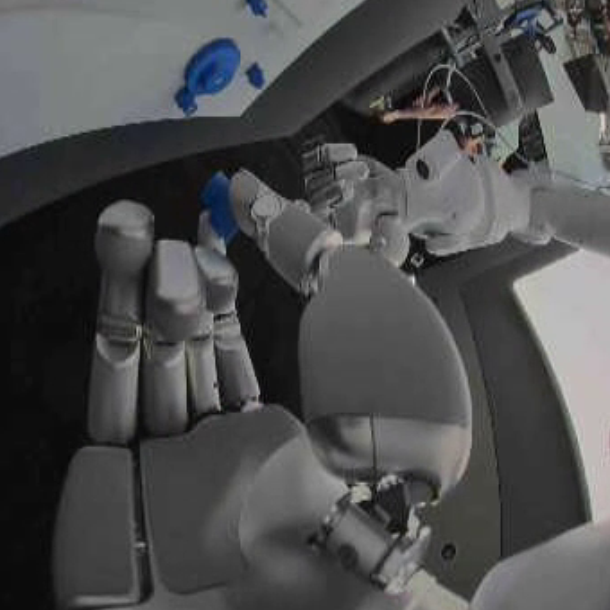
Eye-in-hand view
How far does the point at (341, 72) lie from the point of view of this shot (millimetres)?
approximately 439 millimetres

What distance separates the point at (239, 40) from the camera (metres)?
approximately 0.170 metres

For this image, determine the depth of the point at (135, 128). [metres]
approximately 0.193 metres

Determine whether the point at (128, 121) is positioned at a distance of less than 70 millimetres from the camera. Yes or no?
no

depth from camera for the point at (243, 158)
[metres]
approximately 0.938 metres

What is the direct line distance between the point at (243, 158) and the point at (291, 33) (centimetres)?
approximately 81.8 centimetres

